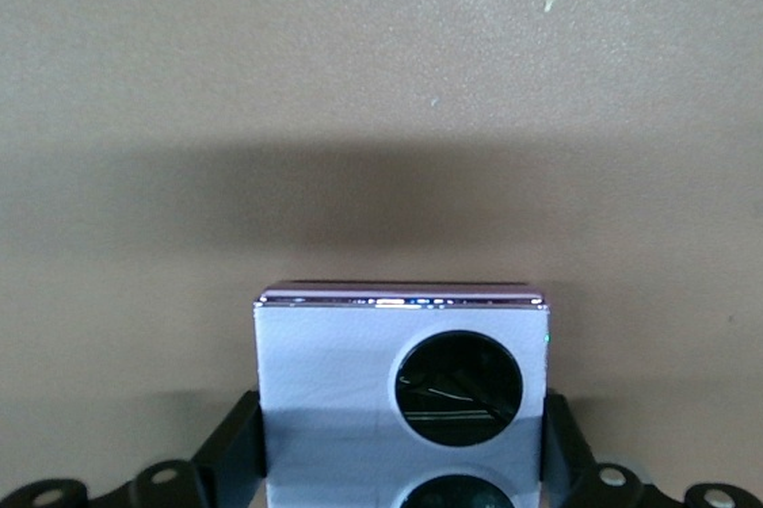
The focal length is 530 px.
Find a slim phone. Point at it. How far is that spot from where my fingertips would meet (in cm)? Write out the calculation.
Where the fingertips would meet: at (404, 411), depth: about 16.4 cm
Slim phone: at (401, 390), depth: about 12.9 cm
Ahead = object depth - fingertip depth = 12.9 - 16.4 = -3.5 cm
Right of the fingertips: about 0.1 cm
Down from the fingertips: about -1.8 cm
Total distance = sqrt(ahead^2 + right^2 + down^2) = sqrt((-3.5)^2 + 0.1^2 + (-1.8)^2) = 3.9 cm
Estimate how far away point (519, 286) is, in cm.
13.8
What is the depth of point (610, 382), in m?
0.15
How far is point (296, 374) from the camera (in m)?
0.13
